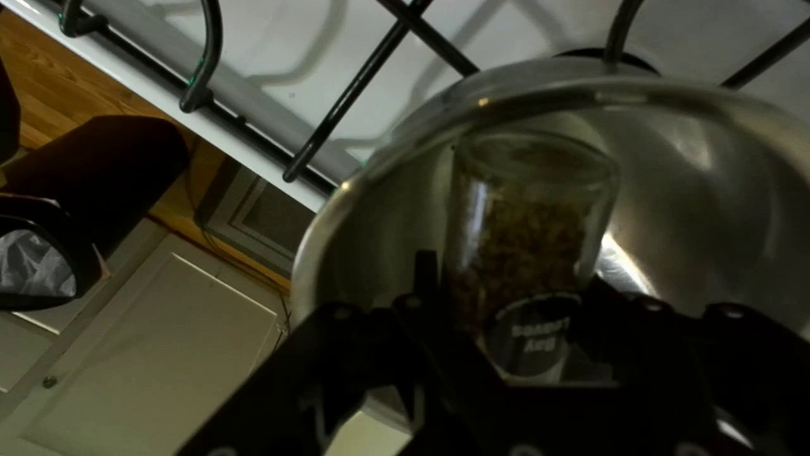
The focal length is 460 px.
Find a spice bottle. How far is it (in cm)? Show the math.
Position in the image: (535, 181)
Edge pixels: (445, 247), (593, 265)
Span in the image = √((593 - 445)² + (265 - 247)²) = 149 px
True span ≈ 3.9 cm
Distance = focal length × true span / span in the image = 460 × 3.9 / 149 = 12.0 cm
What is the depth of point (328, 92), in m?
0.269
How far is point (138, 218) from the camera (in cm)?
127.4
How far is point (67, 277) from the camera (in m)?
1.101
